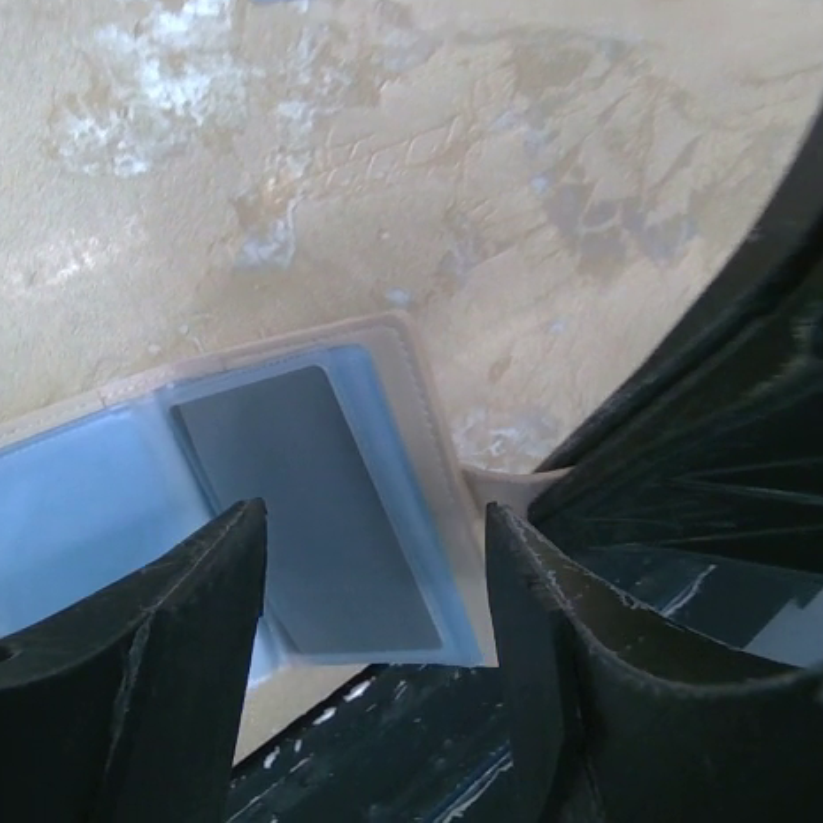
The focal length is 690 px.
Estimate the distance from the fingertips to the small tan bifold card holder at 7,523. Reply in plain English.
Measured from the fingertips, the small tan bifold card holder at 7,523 is 0.102 m away.
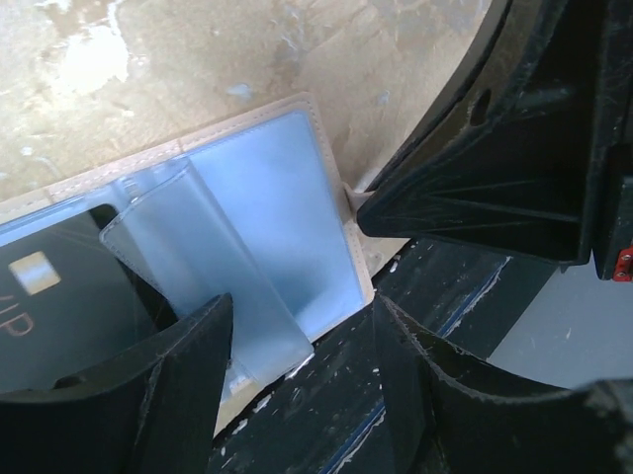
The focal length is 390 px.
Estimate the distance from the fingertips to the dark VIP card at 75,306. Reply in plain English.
Measured from the fingertips, the dark VIP card at 75,306 is 0.076 m away.
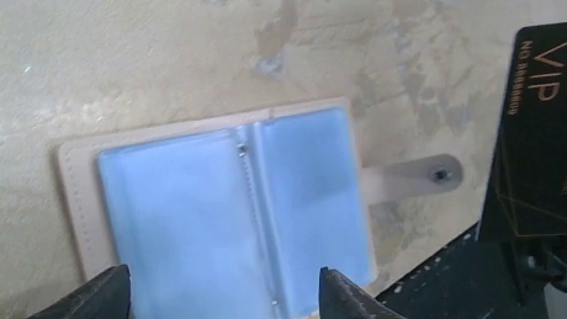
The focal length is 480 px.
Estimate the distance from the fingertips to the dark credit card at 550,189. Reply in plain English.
Measured from the fingertips, the dark credit card at 550,189 is 0.129 m away.
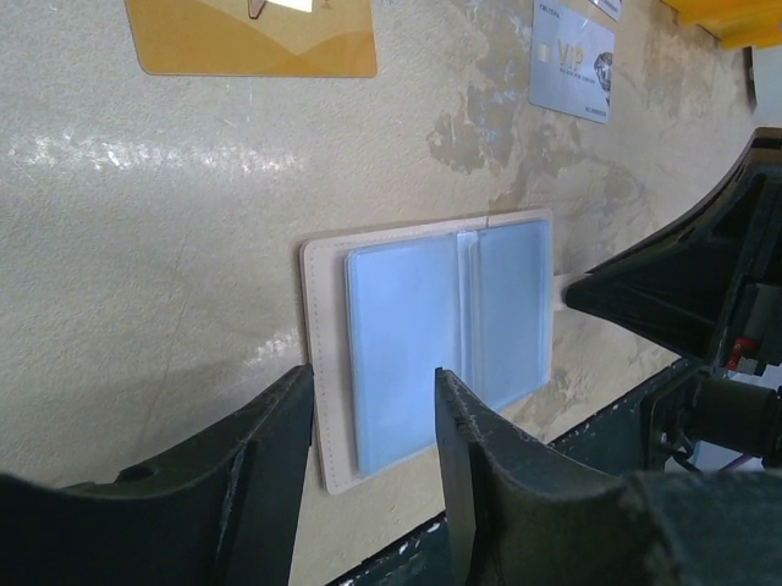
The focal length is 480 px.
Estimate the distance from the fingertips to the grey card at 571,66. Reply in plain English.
Measured from the fingertips, the grey card at 571,66 is 0.221 m away.
